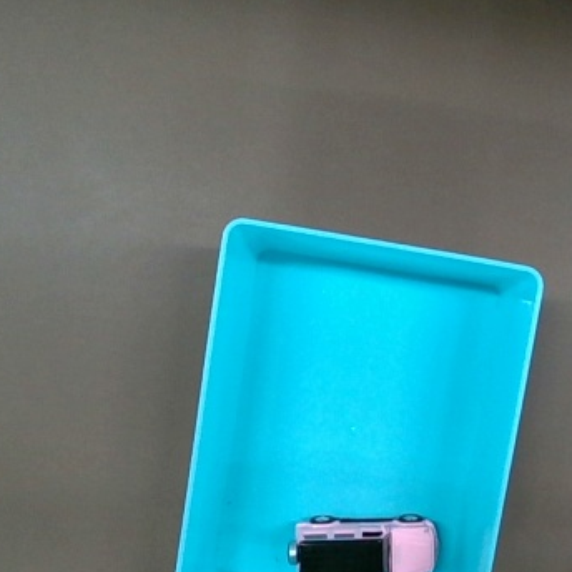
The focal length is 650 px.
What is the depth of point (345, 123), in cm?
56.4
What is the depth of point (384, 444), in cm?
58.3
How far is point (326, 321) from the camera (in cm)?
57.3
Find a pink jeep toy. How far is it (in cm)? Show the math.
Position in the image: (336, 552)
Edge pixels: (288, 552), (436, 549)
Span in pixels = sqrt((436 - 288)**2 + (552 - 549)**2) = 148 px
Real span ~ 12.9 cm
Depth = focal length * real span / span in pixels = 650 * 12.9 / 148 = 56.7 cm
